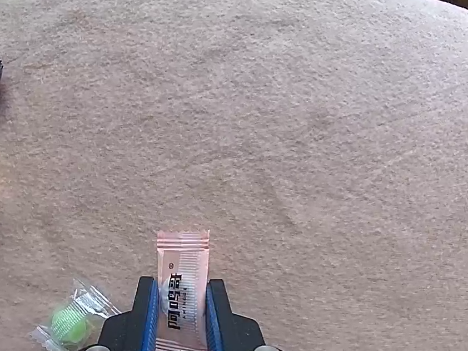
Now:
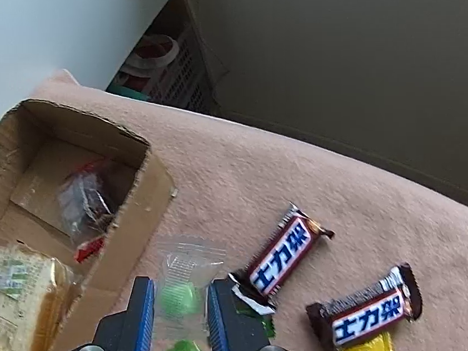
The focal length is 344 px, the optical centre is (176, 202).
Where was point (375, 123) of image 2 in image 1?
out of view
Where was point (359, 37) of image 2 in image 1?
out of view
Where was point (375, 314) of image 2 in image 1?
out of view
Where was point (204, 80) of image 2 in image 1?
hidden
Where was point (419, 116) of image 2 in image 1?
out of view
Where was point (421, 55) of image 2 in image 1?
out of view
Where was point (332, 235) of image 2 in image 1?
out of view
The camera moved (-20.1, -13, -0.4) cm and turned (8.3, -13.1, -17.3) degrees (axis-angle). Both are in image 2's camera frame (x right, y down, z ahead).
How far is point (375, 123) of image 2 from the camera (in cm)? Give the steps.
In image 1: out of view, so can't triangulate
Depth ≈ 75.3 cm
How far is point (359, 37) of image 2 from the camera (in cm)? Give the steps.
In image 1: out of view, so can't triangulate
Depth ≈ 54.5 cm
